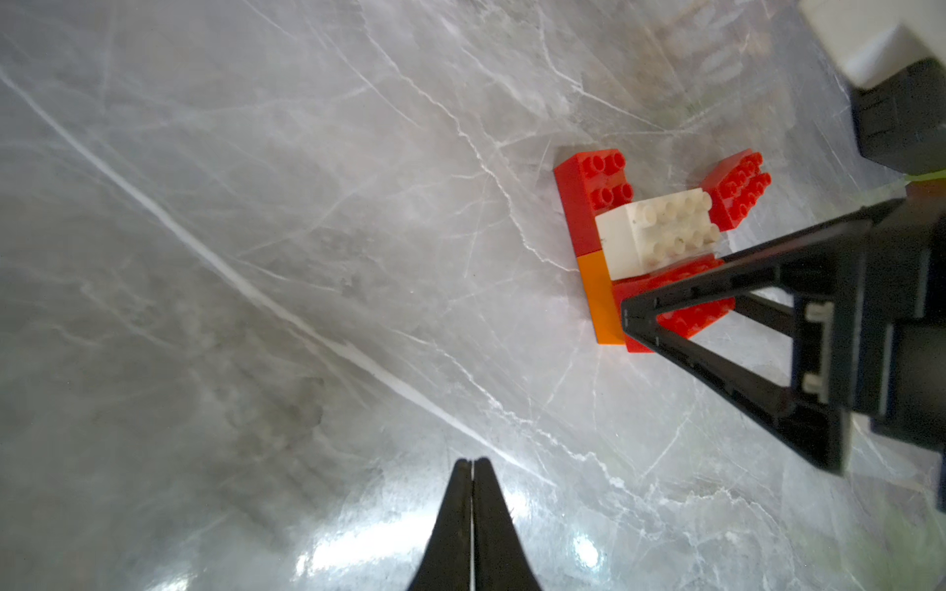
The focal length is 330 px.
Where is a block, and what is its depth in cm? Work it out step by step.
Pixel: (655, 232)
Edges: (649, 199), (667, 265)
Size in pixels = √((667 − 649)² + (265 − 199)²) = 68 px
Physical size ≈ 3.1 cm
Distance from the camera = focal length × physical size / size in pixels = 330 × 3.1 / 68 = 15.0 cm
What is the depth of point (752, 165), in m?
0.240
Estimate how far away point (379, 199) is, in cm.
14.2
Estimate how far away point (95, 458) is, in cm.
9.7
